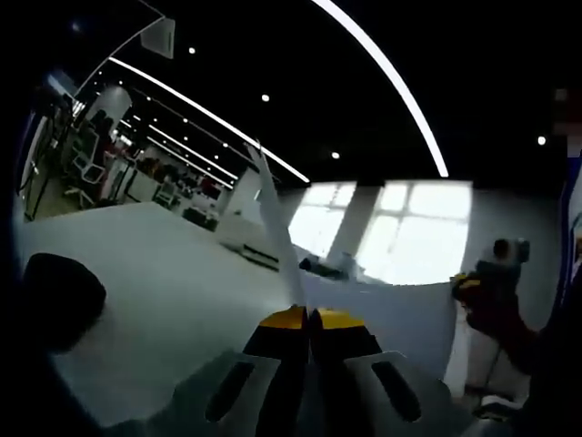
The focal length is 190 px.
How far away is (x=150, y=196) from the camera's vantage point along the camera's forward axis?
3901mm

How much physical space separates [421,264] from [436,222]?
652mm

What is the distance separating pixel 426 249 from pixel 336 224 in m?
1.990

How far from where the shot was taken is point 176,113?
12.616 ft

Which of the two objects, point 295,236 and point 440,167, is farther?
point 295,236

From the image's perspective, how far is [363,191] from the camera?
12.407 ft

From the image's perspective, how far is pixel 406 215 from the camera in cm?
278.5

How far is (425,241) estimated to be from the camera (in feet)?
7.751

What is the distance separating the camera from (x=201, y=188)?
5394 mm

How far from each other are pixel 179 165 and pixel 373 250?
19.600ft

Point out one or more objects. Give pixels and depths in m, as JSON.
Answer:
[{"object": "white tabletop", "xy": [164, 273], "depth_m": 0.219}]

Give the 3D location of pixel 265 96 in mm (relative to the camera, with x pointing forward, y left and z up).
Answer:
(2384, 626, 1804)

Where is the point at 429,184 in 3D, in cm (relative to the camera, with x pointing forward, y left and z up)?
(267.0, -202.0, 56.7)

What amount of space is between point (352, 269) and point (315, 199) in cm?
269.1

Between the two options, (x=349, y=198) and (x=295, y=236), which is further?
(x=295, y=236)

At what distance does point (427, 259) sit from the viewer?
2.213 meters

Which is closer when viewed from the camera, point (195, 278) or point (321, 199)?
point (195, 278)

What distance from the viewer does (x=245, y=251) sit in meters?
0.825
